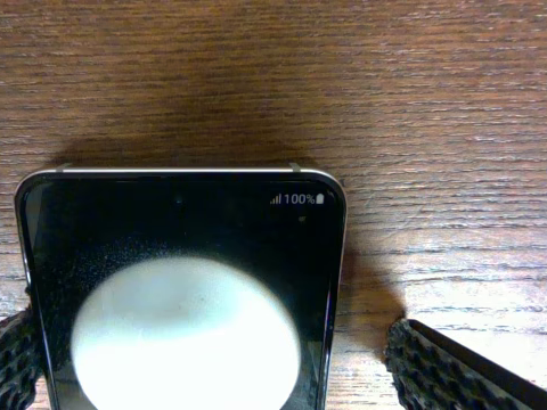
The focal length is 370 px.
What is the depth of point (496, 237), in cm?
9.0
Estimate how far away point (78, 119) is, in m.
0.08
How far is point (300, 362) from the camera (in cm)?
8.9
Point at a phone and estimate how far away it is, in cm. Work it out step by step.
Pixel: (182, 257)
Opposite edges: (29, 288), (337, 288)
Size in pixels = 337 - 29 = 308 px
True size ≈ 7.0 cm
Depth = focal length · true size / size in pixels = 370 · 7.0 / 308 = 8.4 cm
